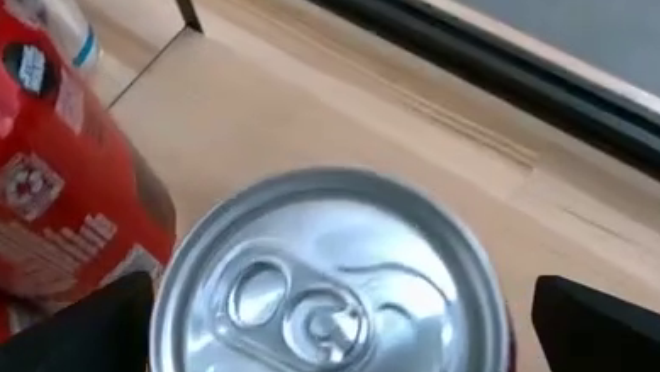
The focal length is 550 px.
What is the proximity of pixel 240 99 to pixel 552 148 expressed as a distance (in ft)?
0.507

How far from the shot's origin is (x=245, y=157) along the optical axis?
238 millimetres

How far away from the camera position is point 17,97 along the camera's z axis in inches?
4.64

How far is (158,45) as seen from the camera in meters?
0.318

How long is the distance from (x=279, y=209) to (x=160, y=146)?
16.4 centimetres

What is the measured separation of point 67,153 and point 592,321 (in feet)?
0.395

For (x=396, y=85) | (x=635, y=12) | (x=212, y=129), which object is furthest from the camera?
(x=635, y=12)

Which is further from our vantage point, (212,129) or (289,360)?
(212,129)

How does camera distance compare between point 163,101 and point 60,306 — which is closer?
point 60,306

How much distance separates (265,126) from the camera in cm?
24.6

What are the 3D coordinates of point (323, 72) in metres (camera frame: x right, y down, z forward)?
(-0.004, -0.062, 0.303)

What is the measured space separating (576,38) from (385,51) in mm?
1202

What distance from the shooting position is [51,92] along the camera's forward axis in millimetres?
126

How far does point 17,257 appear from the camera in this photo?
0.142 meters

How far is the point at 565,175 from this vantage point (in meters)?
0.270

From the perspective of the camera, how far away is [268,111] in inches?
9.85

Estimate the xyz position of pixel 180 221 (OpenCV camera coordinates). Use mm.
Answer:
(-62, 15, 225)

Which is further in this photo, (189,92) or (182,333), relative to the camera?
(189,92)

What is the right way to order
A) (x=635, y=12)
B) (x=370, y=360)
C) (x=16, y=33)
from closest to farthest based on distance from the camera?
(x=370, y=360)
(x=16, y=33)
(x=635, y=12)

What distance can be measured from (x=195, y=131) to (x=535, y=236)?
15.3cm

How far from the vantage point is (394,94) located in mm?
295

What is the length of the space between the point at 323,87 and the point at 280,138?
0.216ft

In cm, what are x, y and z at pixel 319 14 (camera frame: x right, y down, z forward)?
(-0.6, -9.9, 31.9)
